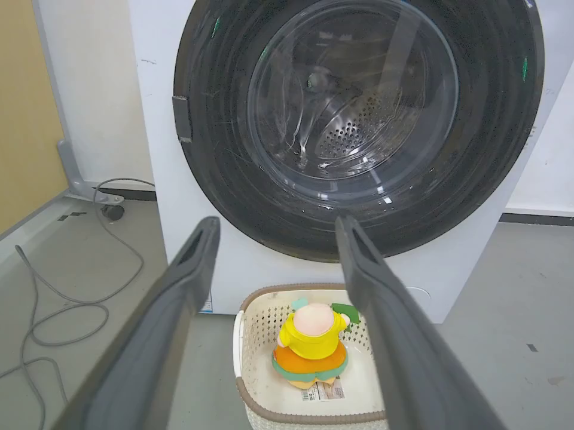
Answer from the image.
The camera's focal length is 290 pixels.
Distance of pixel (173, 107) from the lens? No need to be exact. -> 39 cm
Which of the two, pixel (419, 75) or pixel (238, 27), is further from the camera? -> pixel (419, 75)
Give me the range from the camera to pixel (292, 220). No need to be exact. -> 51 cm
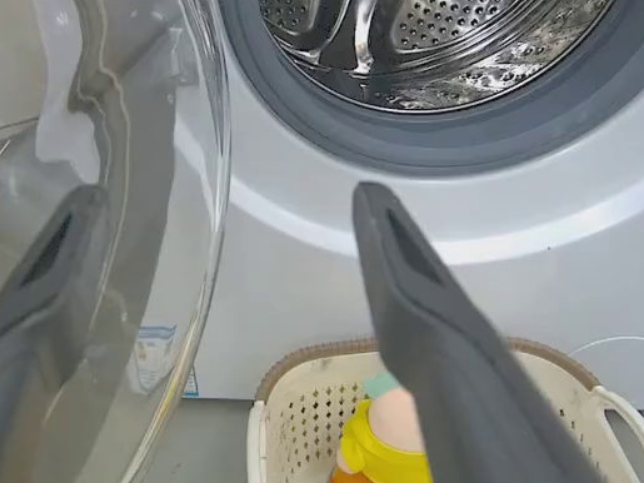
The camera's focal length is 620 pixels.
Distance of pixel (600, 357) from the lens? No need to be exact. -> 65 cm
Which of the two, pixel (353, 135) or pixel (205, 418), is further from the camera? -> pixel (205, 418)
Give me the range from the camera to pixel (393, 474). No need to be exact. -> 56 cm
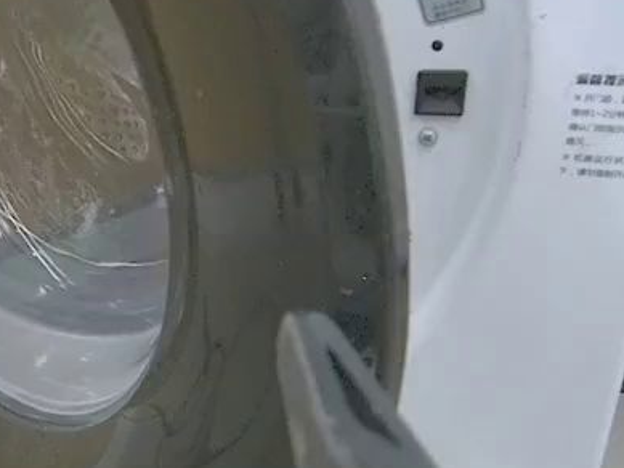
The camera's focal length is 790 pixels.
Distance of pixel (539, 322) from the lens? No need to be exact. -> 43 cm
Which of the two, pixel (337, 393) or pixel (547, 202), is further from the camera? -> pixel (547, 202)
Give me the range from the camera to pixel (353, 465). No need to be exact. -> 9 cm
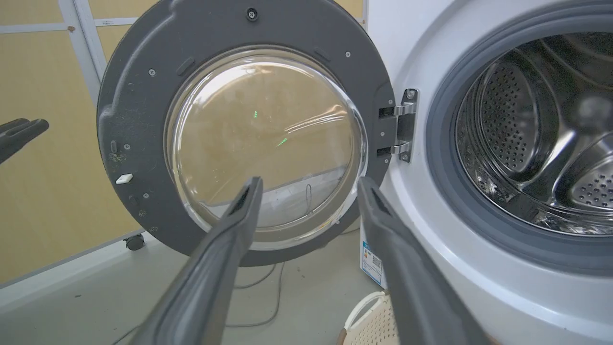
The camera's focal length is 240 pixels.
Distance of pixel (345, 133) from the lens? No need to be exact. -> 38 cm
Which of the two, pixel (260, 313) or pixel (505, 273), is further from the camera? -> pixel (260, 313)
Give me the range from the camera to pixel (408, 142). No need to be exact. -> 46 cm
